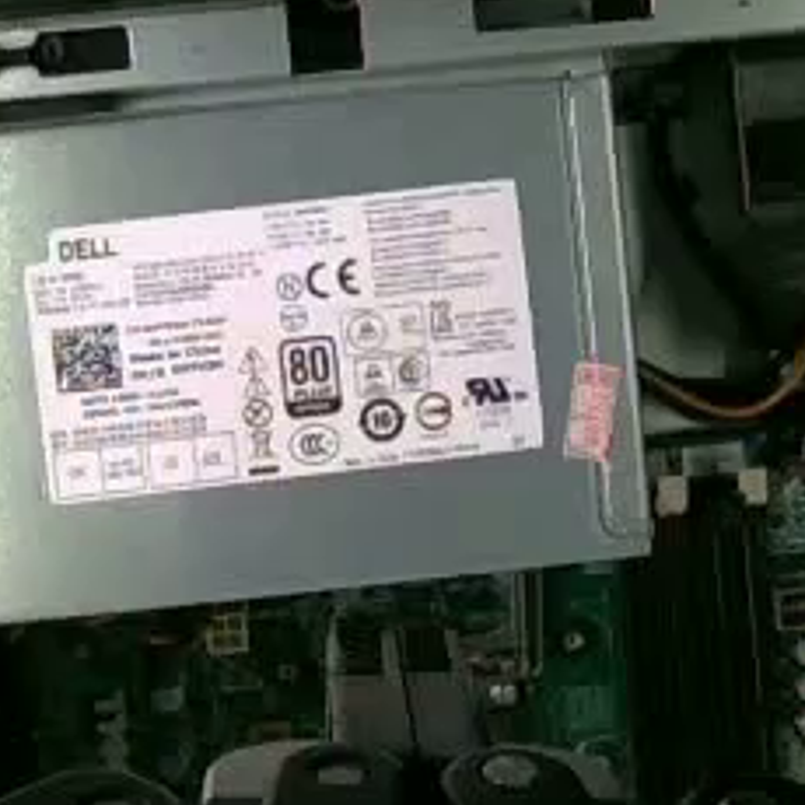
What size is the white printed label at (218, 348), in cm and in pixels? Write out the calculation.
Real size ≈ 7.7 cm
Edge pixels: (38, 370), (531, 312)
Size in pixels = √((531 − 38)² + (370 − 312)²) = 496 px
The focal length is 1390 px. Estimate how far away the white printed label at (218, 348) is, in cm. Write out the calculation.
Distance = focal length × real size / size in pixels = 1390 × 7.7 / 496 = 21.6 cm
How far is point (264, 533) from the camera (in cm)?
21.6
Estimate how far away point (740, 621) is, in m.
0.358
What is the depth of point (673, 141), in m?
0.369
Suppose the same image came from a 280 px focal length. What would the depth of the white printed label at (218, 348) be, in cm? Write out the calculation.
Distance = focal length × real size / size in pixels = 280 × 7.7 / 496 = 4.3 cm
